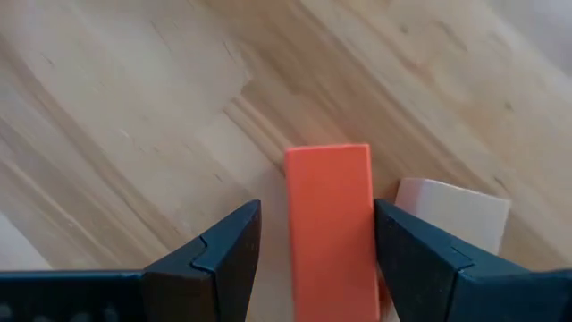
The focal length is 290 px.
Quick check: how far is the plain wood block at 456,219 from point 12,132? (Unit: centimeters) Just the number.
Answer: 19.3
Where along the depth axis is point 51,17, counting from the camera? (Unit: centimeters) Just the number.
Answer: 13.1
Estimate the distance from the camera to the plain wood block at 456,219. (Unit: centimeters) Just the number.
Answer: 11.0
